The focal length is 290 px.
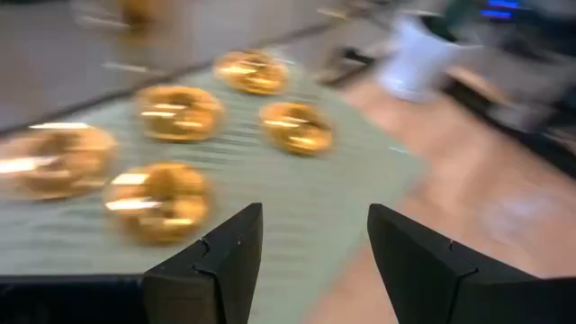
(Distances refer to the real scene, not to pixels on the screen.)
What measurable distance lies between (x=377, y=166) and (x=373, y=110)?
33.3 centimetres

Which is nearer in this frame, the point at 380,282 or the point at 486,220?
the point at 380,282

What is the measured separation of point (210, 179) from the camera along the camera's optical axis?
229mm

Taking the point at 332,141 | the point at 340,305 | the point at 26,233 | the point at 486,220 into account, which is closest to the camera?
the point at 26,233

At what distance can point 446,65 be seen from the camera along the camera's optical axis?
56.2cm

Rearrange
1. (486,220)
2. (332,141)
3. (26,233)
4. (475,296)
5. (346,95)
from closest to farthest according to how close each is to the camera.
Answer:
(475,296)
(26,233)
(332,141)
(486,220)
(346,95)

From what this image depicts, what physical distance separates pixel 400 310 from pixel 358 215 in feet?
0.520

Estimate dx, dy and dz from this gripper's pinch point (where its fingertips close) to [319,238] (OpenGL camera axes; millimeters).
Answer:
(11, -37, -110)

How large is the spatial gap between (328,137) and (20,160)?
234 mm

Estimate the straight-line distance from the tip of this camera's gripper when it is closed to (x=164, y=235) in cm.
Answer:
12.7

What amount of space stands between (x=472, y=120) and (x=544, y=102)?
13.1cm

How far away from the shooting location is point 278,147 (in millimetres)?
264

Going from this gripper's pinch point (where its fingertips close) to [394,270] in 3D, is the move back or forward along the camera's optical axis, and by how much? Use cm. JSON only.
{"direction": "back", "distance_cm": 2.4}

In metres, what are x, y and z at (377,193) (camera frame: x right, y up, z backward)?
(0.077, -0.026, -0.258)

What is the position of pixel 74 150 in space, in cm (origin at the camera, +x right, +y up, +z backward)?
(-15.0, 1.0, -20.0)

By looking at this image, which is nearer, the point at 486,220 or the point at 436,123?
the point at 486,220

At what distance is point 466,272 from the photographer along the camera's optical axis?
59 millimetres

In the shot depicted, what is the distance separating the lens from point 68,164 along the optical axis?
19.7 cm

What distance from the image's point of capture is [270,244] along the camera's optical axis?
20.9 centimetres

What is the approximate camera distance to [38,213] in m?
0.184

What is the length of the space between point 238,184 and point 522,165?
61.6cm

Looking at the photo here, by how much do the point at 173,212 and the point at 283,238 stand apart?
0.079 meters

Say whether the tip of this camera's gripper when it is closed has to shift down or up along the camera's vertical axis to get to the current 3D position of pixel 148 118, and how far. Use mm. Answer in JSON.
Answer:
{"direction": "up", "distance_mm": 58}

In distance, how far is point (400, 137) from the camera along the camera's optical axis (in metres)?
0.548

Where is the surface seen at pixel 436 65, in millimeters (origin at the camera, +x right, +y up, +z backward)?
(282, 192, -559)

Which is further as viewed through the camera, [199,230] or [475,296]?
[199,230]

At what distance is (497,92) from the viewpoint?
72.4cm
